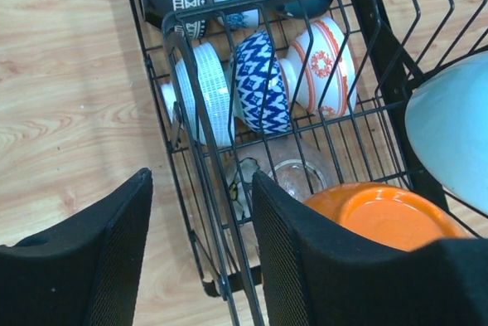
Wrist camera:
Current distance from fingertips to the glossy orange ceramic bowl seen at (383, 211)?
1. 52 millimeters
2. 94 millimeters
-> 2. 94 millimeters
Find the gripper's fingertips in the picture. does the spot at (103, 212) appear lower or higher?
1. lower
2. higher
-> 1. lower
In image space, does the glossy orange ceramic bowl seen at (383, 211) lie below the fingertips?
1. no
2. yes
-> 2. yes
